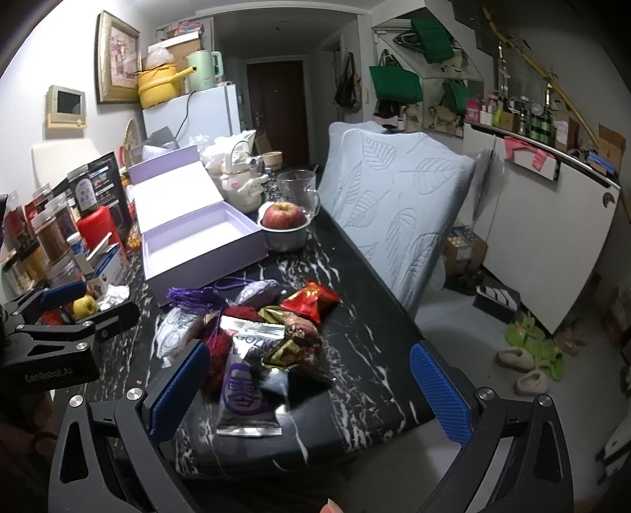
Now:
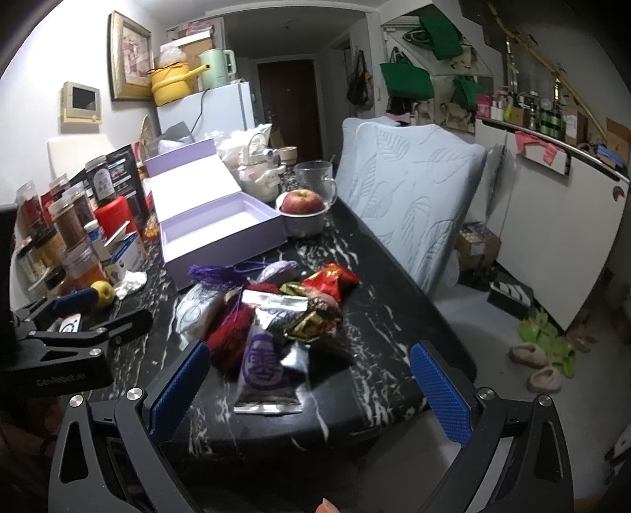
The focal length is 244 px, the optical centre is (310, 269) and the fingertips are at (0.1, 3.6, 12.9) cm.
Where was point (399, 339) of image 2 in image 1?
[379, 361]
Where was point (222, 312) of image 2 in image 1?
[202, 334]
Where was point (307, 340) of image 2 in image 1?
[285, 367]
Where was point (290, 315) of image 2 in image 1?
[267, 343]
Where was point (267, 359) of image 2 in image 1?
[246, 388]
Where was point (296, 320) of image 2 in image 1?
[273, 348]
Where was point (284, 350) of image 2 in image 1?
[264, 373]
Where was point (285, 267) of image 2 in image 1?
[264, 288]
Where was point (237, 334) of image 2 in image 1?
[216, 360]
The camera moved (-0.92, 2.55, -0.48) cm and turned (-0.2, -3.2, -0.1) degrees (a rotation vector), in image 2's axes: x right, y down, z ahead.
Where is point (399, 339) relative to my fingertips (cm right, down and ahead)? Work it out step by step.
Match in image 1: (379, 361)
Lens distortion: too large to triangulate
Depth by eye ≈ 26.4 cm
Right of the camera ≈ 10.5 cm
Down from the camera ≈ 8.2 cm
Offset = (right, down, depth) - fingertips = (10.5, 8.2, 26.4) - (0.1, 3.6, 12.9) = (10.4, 4.6, 13.5) cm
Would the fingertips close on that exact spot? no
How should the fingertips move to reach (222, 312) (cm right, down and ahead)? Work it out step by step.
Match in image 1: (202, 334)
Lens distortion: too large to triangulate
Depth by eye ≈ 25.9 cm
Right of the camera ≈ -10.0 cm
Down from the camera ≈ 4.9 cm
Offset = (right, down, depth) - fingertips = (-10.0, 4.9, 25.9) - (0.1, 3.6, 12.9) = (-10.1, 1.3, 13.0) cm
Would the fingertips close on that exact spot? no
